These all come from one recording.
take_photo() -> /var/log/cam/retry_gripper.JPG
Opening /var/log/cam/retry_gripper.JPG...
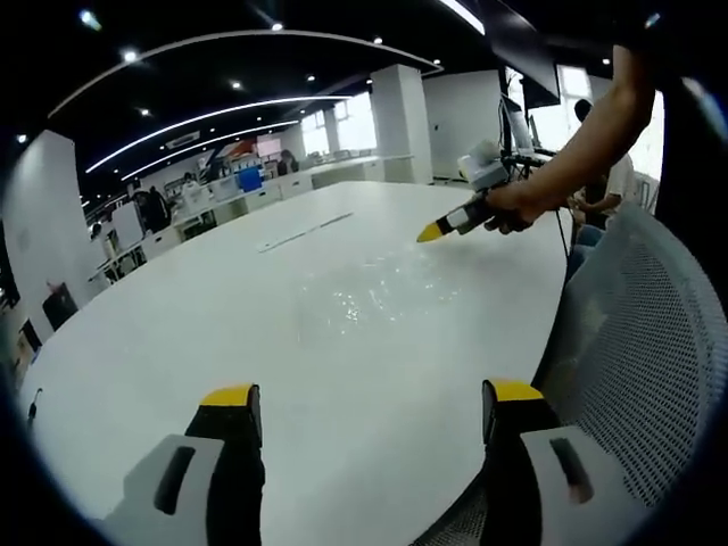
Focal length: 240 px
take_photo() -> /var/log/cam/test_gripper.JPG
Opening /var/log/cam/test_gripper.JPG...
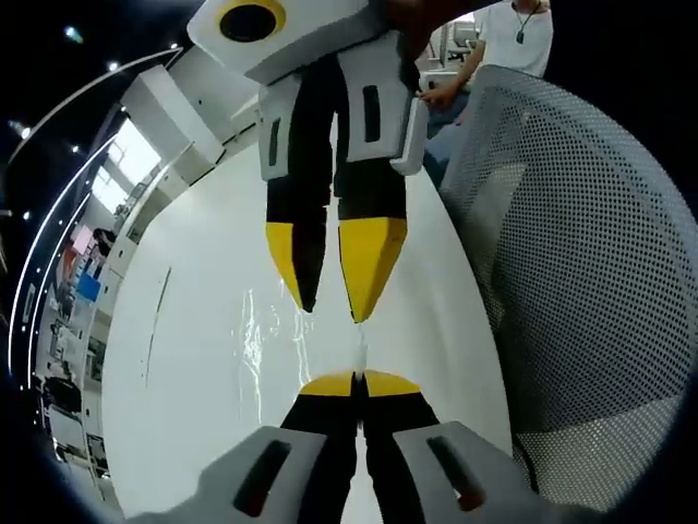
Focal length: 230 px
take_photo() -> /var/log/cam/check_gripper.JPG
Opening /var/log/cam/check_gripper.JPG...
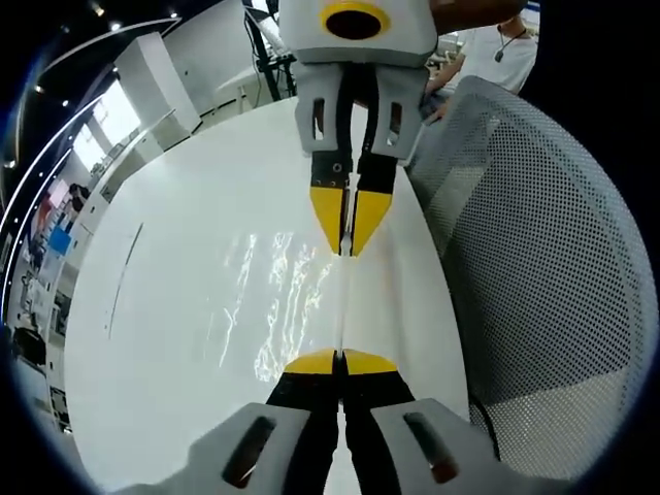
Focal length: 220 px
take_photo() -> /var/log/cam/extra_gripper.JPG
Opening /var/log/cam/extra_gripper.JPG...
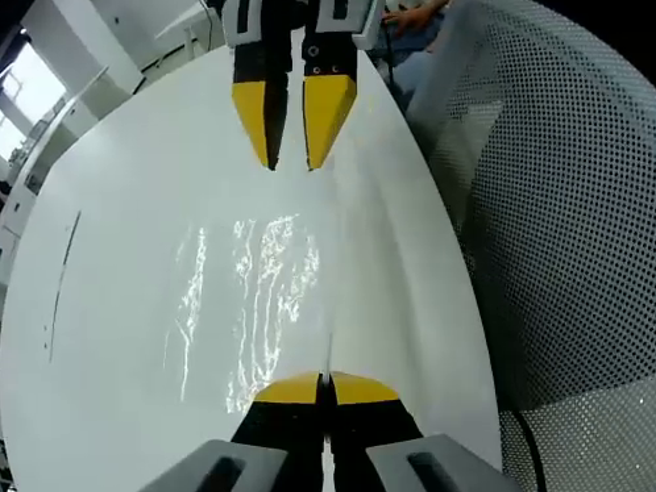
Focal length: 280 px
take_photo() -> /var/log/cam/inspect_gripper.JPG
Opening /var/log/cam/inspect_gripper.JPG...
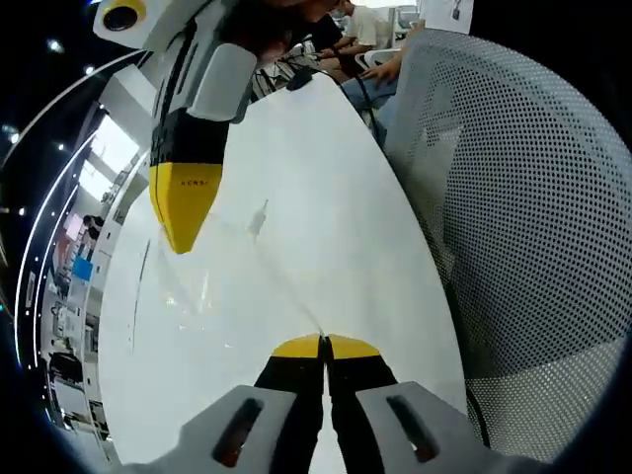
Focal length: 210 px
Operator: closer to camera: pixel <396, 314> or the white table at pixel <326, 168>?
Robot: pixel <396, 314>
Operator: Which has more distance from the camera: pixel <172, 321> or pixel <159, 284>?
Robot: pixel <159, 284>
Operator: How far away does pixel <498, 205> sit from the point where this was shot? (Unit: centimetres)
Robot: 11.4cm
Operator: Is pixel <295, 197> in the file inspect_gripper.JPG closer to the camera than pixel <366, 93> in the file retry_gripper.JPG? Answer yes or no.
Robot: yes
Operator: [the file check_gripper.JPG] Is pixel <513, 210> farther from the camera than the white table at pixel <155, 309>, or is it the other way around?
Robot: the white table at pixel <155, 309>
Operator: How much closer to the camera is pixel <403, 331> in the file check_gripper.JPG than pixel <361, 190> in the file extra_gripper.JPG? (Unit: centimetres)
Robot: 6.1cm
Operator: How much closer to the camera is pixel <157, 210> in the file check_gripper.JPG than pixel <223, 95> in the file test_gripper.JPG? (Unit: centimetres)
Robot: 233.1cm
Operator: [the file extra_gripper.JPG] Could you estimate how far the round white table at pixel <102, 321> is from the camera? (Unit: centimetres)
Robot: 25.5cm
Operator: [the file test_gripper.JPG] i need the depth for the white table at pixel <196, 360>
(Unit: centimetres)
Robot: 26.1cm
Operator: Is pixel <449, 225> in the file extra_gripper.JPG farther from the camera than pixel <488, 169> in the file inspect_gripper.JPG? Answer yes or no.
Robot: yes
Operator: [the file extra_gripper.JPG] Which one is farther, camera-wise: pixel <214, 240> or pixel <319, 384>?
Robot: pixel <214, 240>
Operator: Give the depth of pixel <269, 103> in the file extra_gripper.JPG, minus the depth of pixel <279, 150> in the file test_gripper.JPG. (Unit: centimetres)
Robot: 3.4cm
